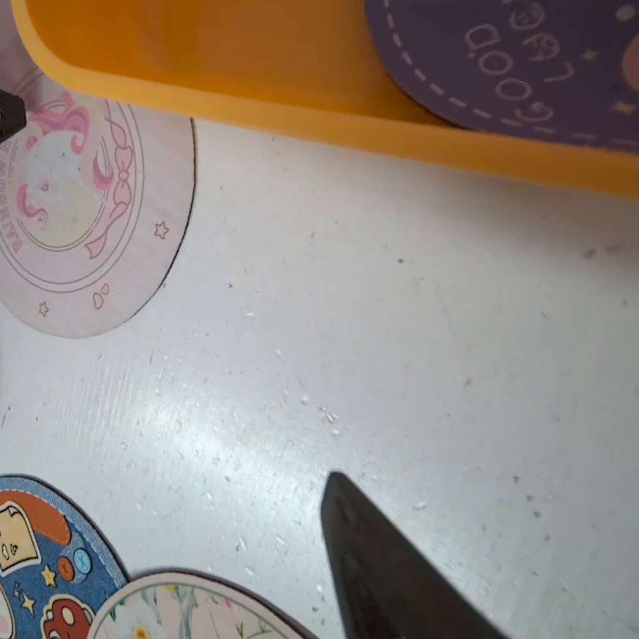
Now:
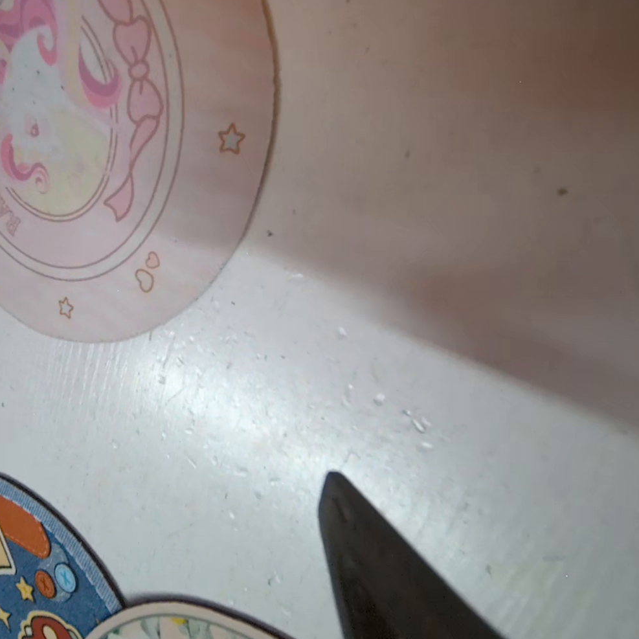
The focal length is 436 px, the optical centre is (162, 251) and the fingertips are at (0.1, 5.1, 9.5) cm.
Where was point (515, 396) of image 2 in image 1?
[386, 394]
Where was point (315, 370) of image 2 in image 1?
[263, 381]
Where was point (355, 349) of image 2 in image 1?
[288, 365]
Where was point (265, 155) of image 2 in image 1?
[177, 244]
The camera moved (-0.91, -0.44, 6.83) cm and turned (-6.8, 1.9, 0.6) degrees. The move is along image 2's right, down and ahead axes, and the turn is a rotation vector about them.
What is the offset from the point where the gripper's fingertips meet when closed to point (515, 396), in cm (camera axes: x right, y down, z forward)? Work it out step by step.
Same point in image 1: (386, 394)
Lens distortion: small
With the camera's turn undone = (386, 394) rotated by (6.8, -1.9, -0.6) degrees = (363, 335)
Shift in x = 363 − 515 = -152 px
Pixels from centre = 363 − 162 = 201 px
Depth = (focal length × move right − pixels from centre × move ahead) / shift = (436 × (-0.91) − 201 × 6.83) / (-152) = (-396.76 − 1372.83) / (-152) = -1769.59 / (-152) = 11.6 cm
Right of the camera ≈ 9.5 cm
Down from the camera ≈ 3.6 cm
From the fingertips = (right, down, depth) − fingertips = (9.5, 3.6, 11.6) − (0.1, 5.1, 9.5) = (9.4, -1.5, 2.1) cm
Would the fingertips close on that exact spot? no
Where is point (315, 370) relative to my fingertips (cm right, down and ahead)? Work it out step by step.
Same point in image 1: (263, 381)
Lens distortion: small
With the camera's turn undone = (263, 381) rotated by (6.8, -1.9, -0.6) degrees = (246, 325)
Shift in x = 246 − 315 = -69 px
Pixels from centre = 246 − 162 = 84 px
Depth = (focal length × move right − pixels from centre × move ahead) / shift = (436 × (-0.91) − 84 × 6.83) / (-69) = (-396.76 − 573.72) / (-69) = -970.48 / (-69) = 14.1 cm
Right of the camera ≈ 5.0 cm
Down from the camera ≈ 3.6 cm
From the fingertips = (right, down, depth) − fingertips = (5.0, 3.6, 14.1) − (0.1, 5.1, 9.5) = (4.9, -1.5, 4.6) cm
Would the fingertips close on that exact spot? no
